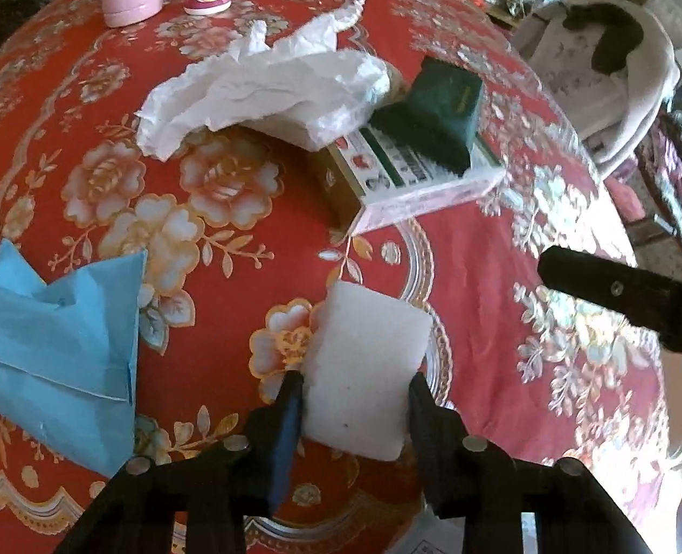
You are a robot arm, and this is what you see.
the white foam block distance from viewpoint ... 4.3 inches.
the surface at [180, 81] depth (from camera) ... 5.0 inches.
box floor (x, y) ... Not in view.
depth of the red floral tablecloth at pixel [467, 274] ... 6.7 inches.
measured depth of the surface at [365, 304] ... 4.6 inches.
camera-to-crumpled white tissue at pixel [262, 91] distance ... 5.3 inches.
